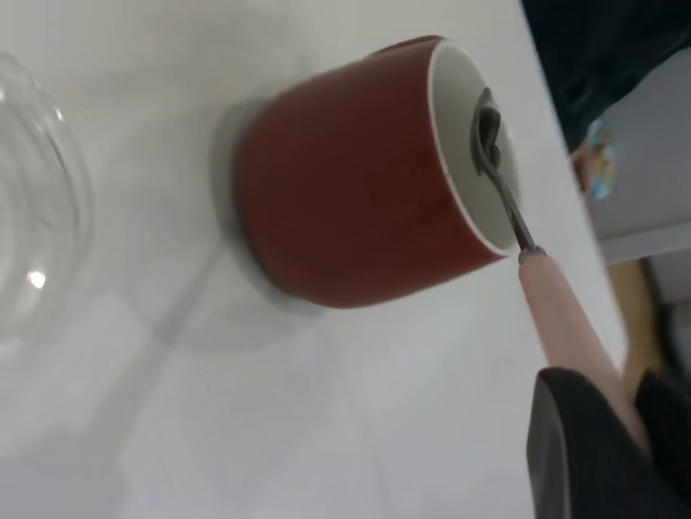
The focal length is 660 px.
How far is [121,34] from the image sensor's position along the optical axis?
0.758 feet

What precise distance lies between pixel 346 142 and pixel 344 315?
0.335ft

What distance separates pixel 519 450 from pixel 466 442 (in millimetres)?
76

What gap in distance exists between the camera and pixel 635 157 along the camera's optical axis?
1.22 m

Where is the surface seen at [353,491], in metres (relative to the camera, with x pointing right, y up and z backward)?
(0.000, -0.094, -0.279)

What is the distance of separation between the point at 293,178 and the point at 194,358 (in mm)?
71

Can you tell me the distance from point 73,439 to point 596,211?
1.21 metres

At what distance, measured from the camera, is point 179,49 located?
0.831ft

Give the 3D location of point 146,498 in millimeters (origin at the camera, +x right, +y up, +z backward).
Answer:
(-62, -69, -199)

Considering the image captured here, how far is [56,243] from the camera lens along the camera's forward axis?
0.633 feet

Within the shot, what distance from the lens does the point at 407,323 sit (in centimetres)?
34.7

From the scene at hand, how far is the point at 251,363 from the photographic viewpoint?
247 mm

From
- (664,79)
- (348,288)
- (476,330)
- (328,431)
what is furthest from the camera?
(664,79)

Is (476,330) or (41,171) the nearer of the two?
(41,171)

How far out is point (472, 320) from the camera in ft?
1.36

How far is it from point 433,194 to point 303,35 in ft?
0.52

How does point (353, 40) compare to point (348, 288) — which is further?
point (353, 40)

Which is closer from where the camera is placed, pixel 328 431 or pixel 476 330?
pixel 328 431

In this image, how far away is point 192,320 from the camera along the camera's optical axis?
0.23 metres

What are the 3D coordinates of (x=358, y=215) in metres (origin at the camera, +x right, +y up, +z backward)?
(0.002, 0.018, -0.224)

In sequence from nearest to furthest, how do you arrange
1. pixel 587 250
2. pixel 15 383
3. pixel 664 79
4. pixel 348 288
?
pixel 15 383 < pixel 348 288 < pixel 587 250 < pixel 664 79

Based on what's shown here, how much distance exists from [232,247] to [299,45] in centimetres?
12.4

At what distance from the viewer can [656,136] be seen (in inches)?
47.01
